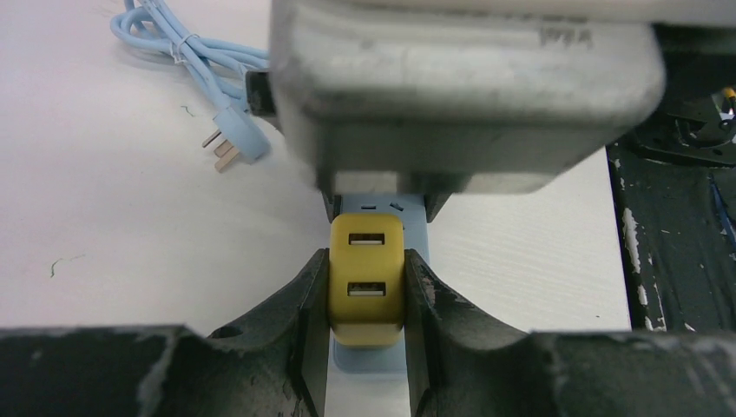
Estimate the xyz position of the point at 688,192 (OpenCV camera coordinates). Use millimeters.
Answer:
(212, -12, 250)

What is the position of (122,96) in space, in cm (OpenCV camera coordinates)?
(-19.3, -8.7, 28.6)

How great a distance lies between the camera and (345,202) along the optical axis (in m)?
0.184

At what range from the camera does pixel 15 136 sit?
257 millimetres

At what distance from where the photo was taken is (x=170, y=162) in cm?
24.9

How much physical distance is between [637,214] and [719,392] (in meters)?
0.250

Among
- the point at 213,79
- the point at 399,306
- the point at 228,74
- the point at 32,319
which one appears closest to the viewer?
the point at 399,306

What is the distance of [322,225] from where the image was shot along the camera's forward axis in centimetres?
22.5

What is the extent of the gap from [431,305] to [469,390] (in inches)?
1.42

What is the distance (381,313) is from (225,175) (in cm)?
17.0

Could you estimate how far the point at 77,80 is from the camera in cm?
29.6

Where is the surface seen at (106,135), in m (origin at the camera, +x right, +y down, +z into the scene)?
(-0.189, -0.053, 0.262)

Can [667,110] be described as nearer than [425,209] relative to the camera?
No

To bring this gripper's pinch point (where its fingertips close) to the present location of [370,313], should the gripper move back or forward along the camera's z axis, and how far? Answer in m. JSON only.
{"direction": "back", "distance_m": 0.031}

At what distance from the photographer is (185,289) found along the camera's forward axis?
19.8cm

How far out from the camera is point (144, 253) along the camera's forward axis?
20.9cm

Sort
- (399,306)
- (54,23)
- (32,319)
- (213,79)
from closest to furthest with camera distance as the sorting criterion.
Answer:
(399,306)
(32,319)
(213,79)
(54,23)

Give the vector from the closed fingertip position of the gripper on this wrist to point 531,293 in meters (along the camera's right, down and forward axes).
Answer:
(0.088, 0.027, 0.055)

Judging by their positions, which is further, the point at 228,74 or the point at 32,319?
the point at 228,74

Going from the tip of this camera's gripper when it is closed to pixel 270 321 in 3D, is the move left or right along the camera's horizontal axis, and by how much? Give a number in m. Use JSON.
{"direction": "left", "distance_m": 0.020}

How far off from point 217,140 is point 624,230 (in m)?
0.275

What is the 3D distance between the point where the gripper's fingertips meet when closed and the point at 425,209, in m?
0.055

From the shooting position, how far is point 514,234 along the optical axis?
0.226 metres

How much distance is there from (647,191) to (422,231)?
0.575ft

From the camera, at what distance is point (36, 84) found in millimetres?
290

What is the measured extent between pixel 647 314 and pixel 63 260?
319mm

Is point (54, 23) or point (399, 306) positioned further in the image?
point (54, 23)
